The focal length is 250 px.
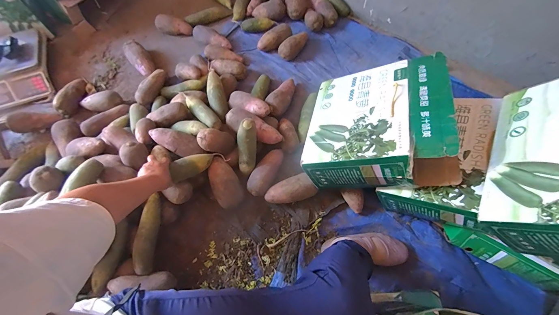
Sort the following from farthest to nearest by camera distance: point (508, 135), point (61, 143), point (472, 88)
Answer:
1. point (472, 88)
2. point (61, 143)
3. point (508, 135)

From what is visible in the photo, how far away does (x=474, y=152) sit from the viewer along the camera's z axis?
1.959 ft

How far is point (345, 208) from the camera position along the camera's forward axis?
76.6 cm

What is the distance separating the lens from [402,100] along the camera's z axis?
60.3cm

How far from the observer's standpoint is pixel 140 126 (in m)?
0.759

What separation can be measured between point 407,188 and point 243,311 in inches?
19.28

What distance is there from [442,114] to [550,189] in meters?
0.220

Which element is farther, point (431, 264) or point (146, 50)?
point (146, 50)

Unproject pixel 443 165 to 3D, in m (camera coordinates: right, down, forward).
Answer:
(0.393, 0.020, 0.592)

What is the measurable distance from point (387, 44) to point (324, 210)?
73.4 centimetres

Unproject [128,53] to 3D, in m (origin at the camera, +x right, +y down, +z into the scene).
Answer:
(-0.595, -0.408, 0.970)

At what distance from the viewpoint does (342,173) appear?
0.631 m

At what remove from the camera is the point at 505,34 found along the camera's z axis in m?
0.789

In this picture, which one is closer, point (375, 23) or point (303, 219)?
point (303, 219)

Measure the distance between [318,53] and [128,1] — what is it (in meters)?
1.006

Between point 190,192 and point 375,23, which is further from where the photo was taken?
point 375,23

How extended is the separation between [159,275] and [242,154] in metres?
0.386

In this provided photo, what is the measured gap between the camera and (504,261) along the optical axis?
0.608 meters

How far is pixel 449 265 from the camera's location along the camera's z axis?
67.9 cm

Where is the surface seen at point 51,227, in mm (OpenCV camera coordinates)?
(-212, 65, 229)

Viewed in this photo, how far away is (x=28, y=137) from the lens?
874mm

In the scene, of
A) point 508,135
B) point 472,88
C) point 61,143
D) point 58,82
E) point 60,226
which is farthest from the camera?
point 58,82

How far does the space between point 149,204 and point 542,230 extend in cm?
83.3
